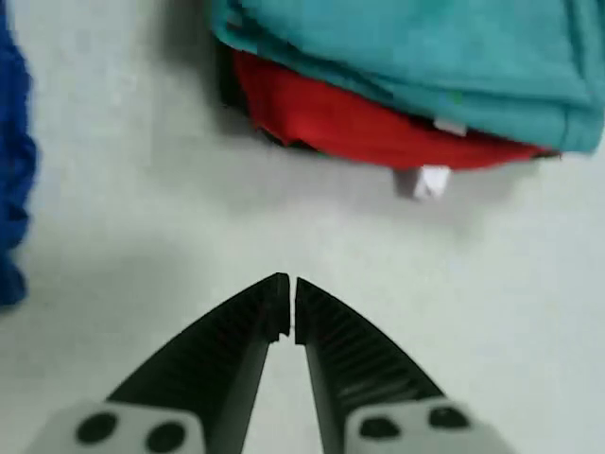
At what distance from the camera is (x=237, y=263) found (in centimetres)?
18.6

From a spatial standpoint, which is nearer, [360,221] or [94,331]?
[94,331]

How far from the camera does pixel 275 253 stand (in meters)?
0.190

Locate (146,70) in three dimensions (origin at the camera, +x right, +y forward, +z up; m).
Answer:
(-0.075, 0.194, 0.071)

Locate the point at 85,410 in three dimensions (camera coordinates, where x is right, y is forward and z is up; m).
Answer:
(-0.039, 0.074, -0.032)

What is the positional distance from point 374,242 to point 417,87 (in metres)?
0.075

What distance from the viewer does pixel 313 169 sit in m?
0.202

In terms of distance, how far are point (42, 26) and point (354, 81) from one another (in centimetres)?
14.2

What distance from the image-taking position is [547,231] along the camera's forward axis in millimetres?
225

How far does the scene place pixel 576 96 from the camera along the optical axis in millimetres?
164

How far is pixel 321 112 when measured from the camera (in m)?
0.163

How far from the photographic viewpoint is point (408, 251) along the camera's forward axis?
8.05 inches

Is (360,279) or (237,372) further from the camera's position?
(360,279)

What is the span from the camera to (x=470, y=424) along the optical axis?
0.074 m

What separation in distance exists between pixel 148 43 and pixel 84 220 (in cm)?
8.7

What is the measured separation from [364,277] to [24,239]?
0.142m

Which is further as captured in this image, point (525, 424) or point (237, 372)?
point (525, 424)

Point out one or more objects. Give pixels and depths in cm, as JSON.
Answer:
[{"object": "teal shirt", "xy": [406, 47], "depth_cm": 15.2}, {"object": "small white tag", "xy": [423, 179], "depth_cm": 20.1}]
